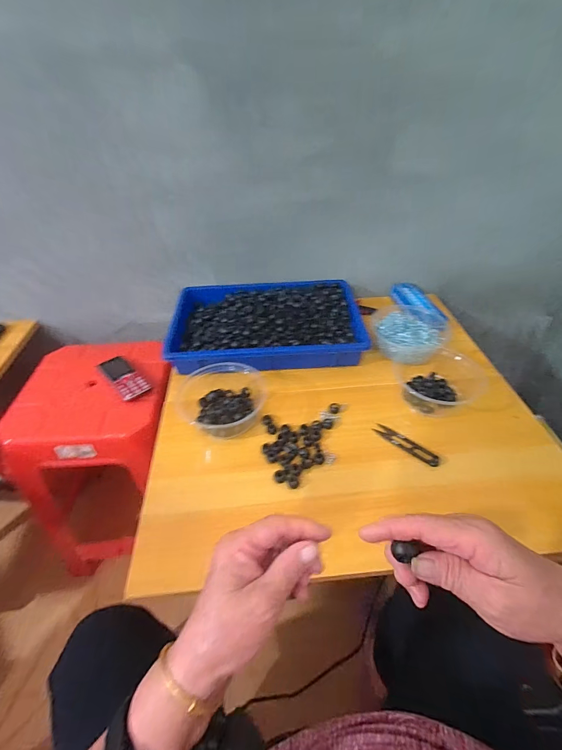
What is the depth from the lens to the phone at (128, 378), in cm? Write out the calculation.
Edge pixels: (109, 359), (141, 397)
Actual size across the view ≈ 9.6 cm
Size in pixels = sqrt((141 - 109)^2 + (397 - 359)^2) = 50 px
Focal length ≈ 350 px
Distance from the camera = focal length * actual size / size in pixels = 350 * 9.6 / 50 = 67.2 cm
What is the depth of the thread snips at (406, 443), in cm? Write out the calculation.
Edge pixels: (374, 427), (440, 464)
Actual size across the view ≈ 11.3 cm
Size in pixels = sqrt((440 - 374)^2 + (464 - 427)^2) = 76 px
Distance from the camera = focal length * actual size / size in pixels = 350 * 11.3 / 76 = 52.0 cm
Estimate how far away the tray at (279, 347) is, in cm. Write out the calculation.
Edge pixels: (164, 341), (368, 332)
Actual size across the view ≈ 41.1 cm
Size in pixels = sqrt((368 - 164)^2 + (341 - 332)^2) = 204 px
Distance from the camera = focal length * actual size / size in pixels = 350 * 41.1 / 204 = 70.5 cm
